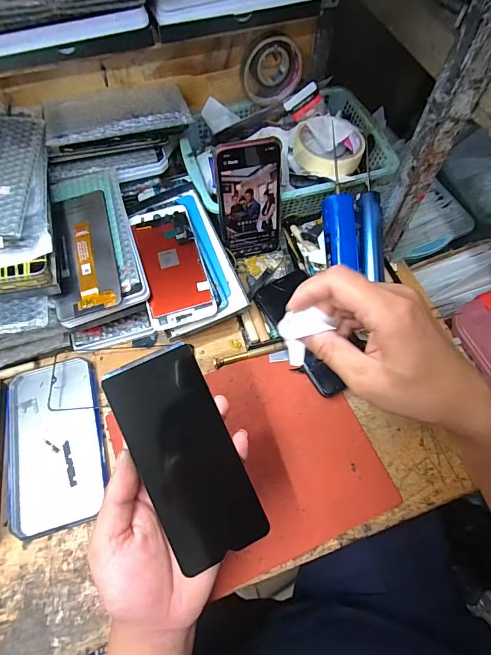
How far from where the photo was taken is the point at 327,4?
45.8cm

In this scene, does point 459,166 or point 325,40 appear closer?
point 325,40

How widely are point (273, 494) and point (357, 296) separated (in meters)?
0.239

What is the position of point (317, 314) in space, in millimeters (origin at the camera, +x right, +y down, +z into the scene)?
(54, -9, 276)

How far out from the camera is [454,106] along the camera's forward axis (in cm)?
32.6

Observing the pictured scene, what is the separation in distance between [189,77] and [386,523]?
1.883 ft

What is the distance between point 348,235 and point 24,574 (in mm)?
485

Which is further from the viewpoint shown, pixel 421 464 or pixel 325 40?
pixel 325 40

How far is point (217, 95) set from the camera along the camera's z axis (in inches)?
20.21

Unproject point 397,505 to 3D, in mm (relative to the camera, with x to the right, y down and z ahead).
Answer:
(153, 178, 372)

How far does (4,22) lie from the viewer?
32.4 centimetres

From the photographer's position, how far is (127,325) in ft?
1.478

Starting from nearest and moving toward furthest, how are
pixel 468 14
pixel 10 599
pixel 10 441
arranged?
pixel 468 14 → pixel 10 599 → pixel 10 441

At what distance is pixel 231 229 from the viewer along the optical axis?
18.44 inches

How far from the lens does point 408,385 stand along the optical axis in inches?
9.35

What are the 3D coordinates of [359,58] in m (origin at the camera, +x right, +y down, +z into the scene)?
(0.207, -0.485, 0.672)

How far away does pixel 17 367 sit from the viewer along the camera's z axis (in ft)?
1.418

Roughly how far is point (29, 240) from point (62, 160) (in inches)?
5.52

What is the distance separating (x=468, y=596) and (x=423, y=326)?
808 millimetres

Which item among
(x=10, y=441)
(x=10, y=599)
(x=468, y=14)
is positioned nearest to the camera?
(x=468, y=14)

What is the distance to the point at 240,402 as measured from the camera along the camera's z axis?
0.418 meters

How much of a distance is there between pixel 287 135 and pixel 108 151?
23.5 centimetres

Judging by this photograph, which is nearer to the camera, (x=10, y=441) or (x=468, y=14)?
(x=468, y=14)
